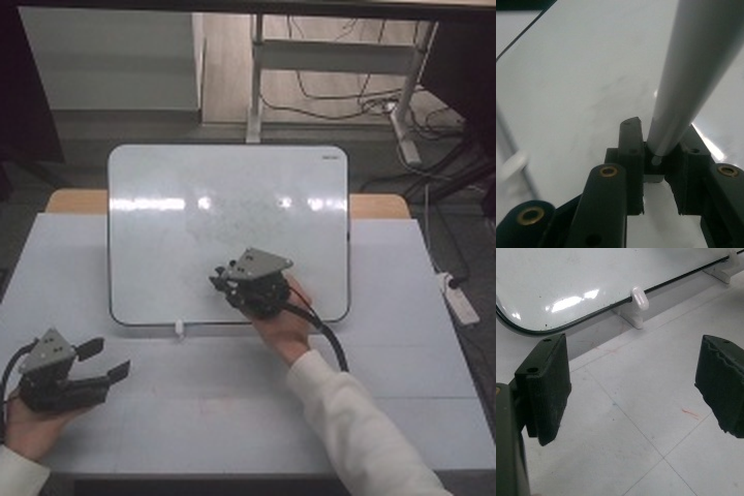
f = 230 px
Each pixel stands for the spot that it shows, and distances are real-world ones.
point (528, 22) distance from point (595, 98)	0.291 m.
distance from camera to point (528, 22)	0.367 m.
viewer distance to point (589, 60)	0.166 m.
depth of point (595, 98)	0.152 m.
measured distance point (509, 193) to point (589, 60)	0.117 m.
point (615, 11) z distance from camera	0.172 m.
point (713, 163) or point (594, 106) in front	Point (713, 163).
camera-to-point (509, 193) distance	0.175 m.
